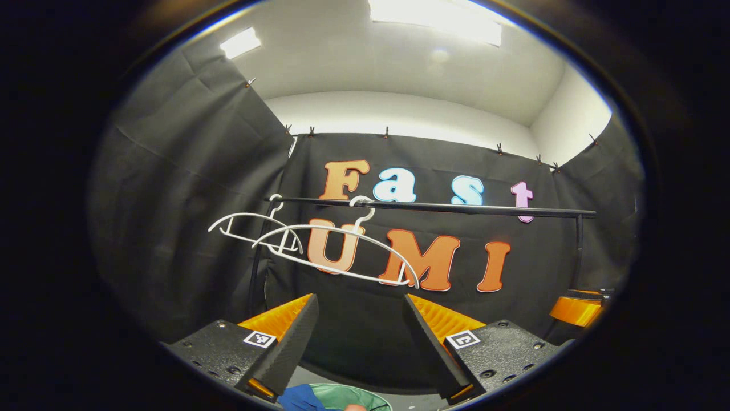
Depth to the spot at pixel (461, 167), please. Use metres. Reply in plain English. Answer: Along the camera's viewing axis, the spot at pixel (461, 167) is 0.839 m out.
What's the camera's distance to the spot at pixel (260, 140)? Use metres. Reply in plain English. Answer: Relative to the camera, the spot at pixel (260, 140) sits at a depth of 0.848 m.
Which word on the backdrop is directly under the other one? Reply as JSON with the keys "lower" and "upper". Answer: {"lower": "UMI", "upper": "Fast"}
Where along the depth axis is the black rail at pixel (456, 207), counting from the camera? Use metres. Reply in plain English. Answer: Along the camera's viewing axis, the black rail at pixel (456, 207) is 0.293 m out.
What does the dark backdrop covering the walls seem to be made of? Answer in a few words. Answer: Black fabric
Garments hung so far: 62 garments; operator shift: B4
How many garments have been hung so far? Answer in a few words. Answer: 62 garments
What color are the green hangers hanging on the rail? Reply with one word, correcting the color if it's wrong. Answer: White
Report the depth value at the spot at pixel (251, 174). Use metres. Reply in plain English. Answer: The photo places the spot at pixel (251, 174) at a depth of 0.825 m.
